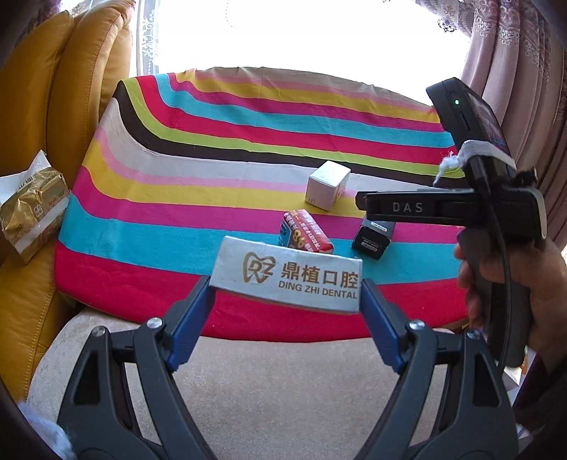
### How far away does the beige cushion at column 283, row 389 sit from the point where this was shot?
13.4 cm

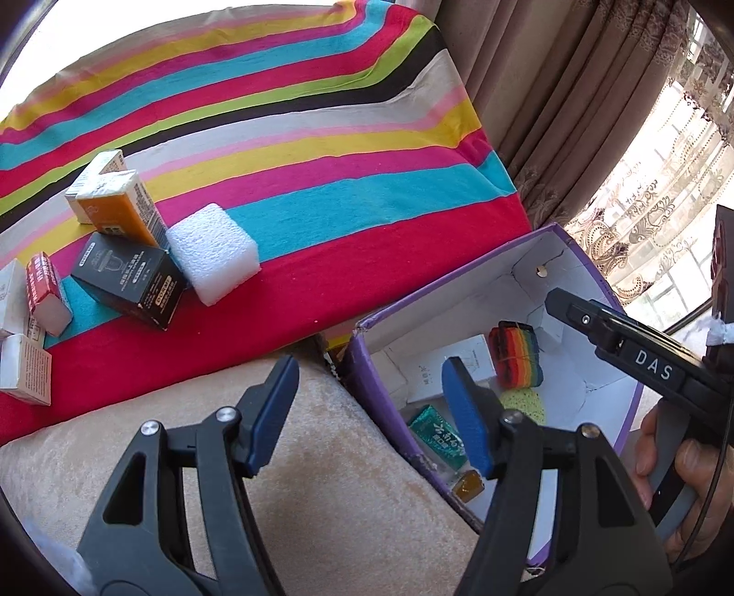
### How far away does the white foam block at column 214, row 252 sit from the point where this was shot?
15.5 cm

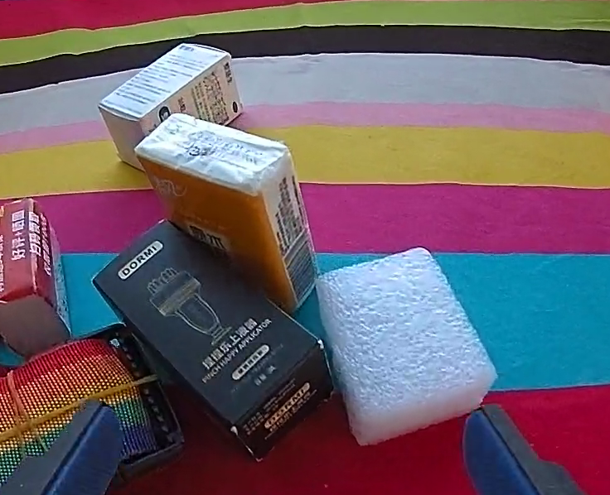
### How far away does the spot at column 176, row 228 sit from the point where this was shot?
18.9 cm

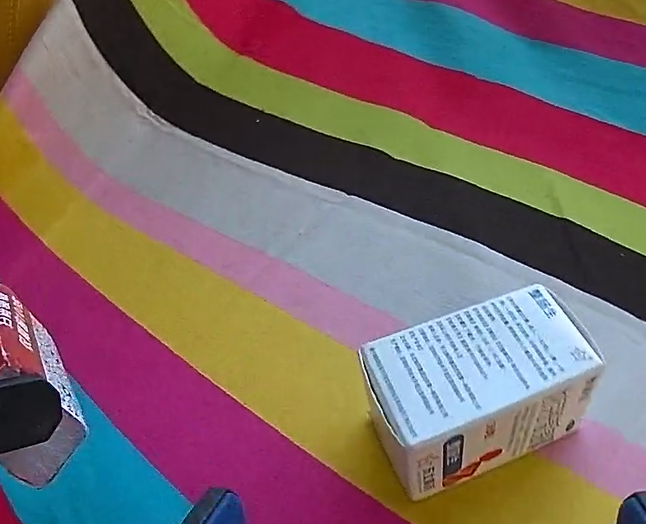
### How far away does the spot at column 224, row 456 sit from the point where this was shot?
18.2 cm

